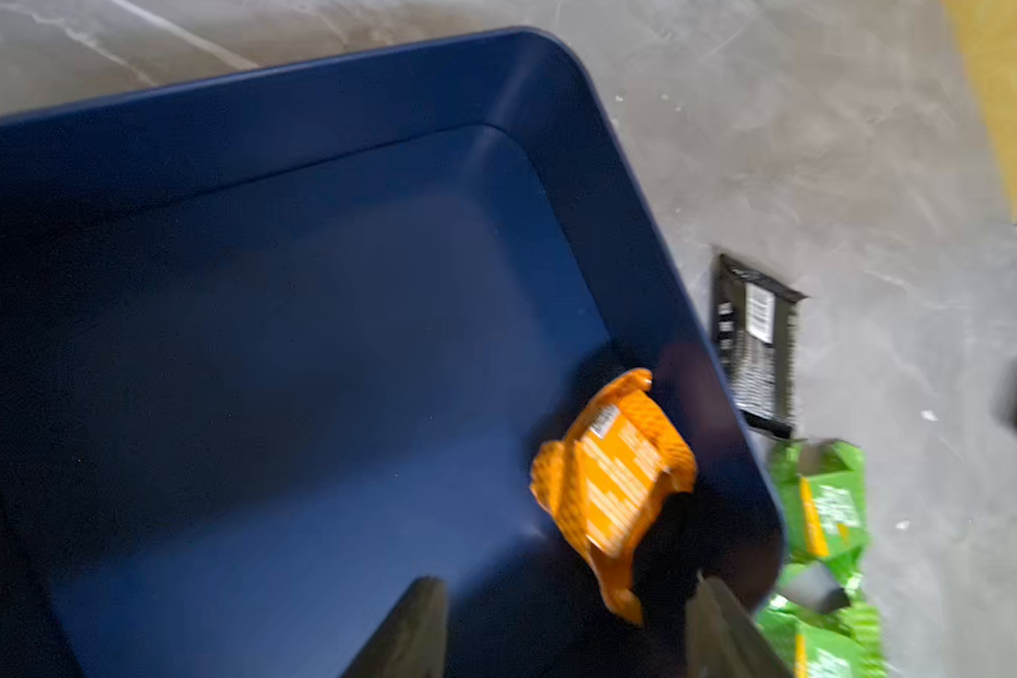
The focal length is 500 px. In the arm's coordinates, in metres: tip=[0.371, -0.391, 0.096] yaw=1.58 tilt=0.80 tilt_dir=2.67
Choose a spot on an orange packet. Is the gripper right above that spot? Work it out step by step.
Orange packet: pixel (606, 486)
Going straight down, the gripper lands at: (446, 532)
Error right in the picture ≈ 0.051 m
Error up in the picture ≈ 0.014 m
Picture right, in the arm's axes = (cos(yaw), sin(yaw)) = (cos(1.58), sin(1.58)) = (-0.009, 1.000)
Picture up, in the arm's axes = (-sin(yaw), cos(yaw)) = (-1.000, -0.009)
Move = error right * picture right + error up * picture up = 0.051 * (-0.009, 1.000) + 0.014 * (-1.000, -0.009) = (-0.014, 0.051) m
Goal = tip + move = (0.371, -0.391) + (-0.014, 0.051) = (0.357, -0.340) m
Distance to move = sqrt((-0.014)^2 + 0.051^2) = 0.053 m
Lined up (within 0.02 m)? 0.053 >= 0.02, so no
